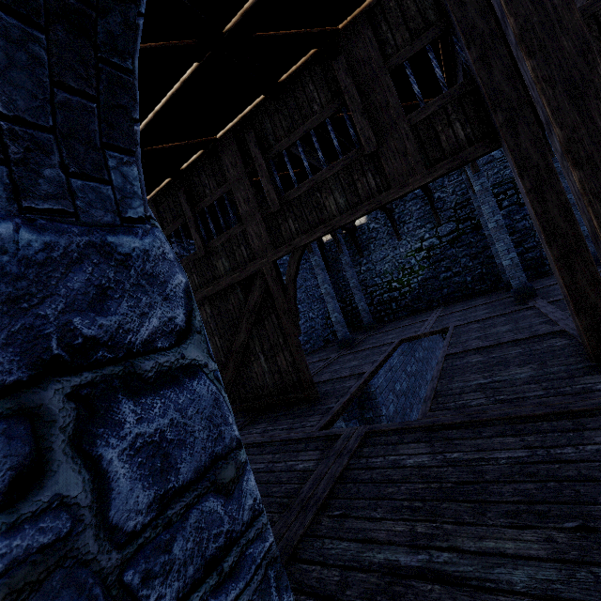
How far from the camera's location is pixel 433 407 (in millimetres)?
4051

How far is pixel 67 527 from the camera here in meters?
0.86

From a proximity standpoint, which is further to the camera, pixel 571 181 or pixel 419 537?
pixel 571 181

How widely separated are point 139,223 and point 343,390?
5703 millimetres

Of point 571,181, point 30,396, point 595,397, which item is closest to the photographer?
point 30,396

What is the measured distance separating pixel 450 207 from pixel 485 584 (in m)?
15.8

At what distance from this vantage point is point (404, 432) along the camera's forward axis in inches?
144

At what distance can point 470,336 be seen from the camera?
7020mm

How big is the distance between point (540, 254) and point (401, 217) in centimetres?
631

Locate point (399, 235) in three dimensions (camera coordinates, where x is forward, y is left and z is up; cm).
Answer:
(1580, -521, 343)

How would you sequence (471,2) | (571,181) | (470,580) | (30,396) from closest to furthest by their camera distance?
(30,396) < (470,580) < (571,181) < (471,2)

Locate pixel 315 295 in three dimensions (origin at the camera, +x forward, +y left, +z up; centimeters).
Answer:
(1703, -88, 29)

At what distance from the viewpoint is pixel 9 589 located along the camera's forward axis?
2.45ft

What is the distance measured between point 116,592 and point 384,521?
2.07 meters

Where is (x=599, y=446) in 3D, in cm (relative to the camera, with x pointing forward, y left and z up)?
(235, -233, -114)

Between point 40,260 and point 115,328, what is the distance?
0.33 metres

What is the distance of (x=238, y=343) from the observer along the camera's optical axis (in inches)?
269

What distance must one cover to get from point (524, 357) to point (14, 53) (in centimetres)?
600

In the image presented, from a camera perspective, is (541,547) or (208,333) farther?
(208,333)

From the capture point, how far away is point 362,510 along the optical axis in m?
2.57

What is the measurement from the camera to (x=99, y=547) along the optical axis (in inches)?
35.7

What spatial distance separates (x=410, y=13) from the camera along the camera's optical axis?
173 inches

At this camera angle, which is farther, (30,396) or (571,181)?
(571,181)
